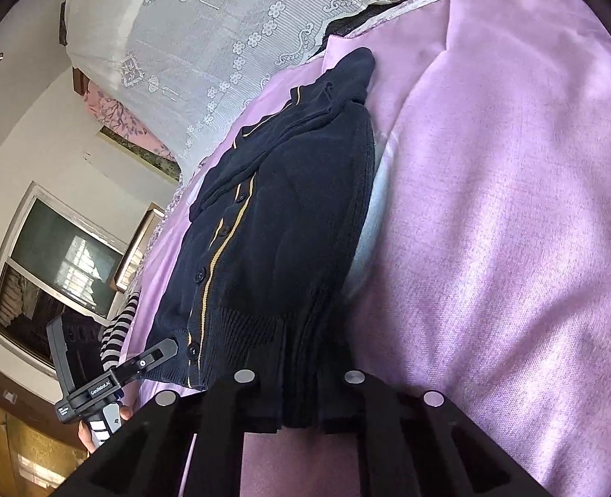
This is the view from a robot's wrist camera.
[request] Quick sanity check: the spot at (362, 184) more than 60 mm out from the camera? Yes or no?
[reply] Yes
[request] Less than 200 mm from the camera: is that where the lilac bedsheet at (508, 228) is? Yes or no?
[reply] Yes
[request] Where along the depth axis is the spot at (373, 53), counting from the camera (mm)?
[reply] 263 mm
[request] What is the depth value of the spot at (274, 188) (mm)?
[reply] 214 mm
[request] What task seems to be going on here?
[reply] Someone seems to be folding or arranging a dark garment using hand-held grippers.
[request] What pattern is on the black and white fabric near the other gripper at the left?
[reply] Striped
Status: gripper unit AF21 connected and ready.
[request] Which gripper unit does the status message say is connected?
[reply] Unit AF21
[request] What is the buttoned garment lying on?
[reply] The buttoned garment is lying on a lilac sheet.
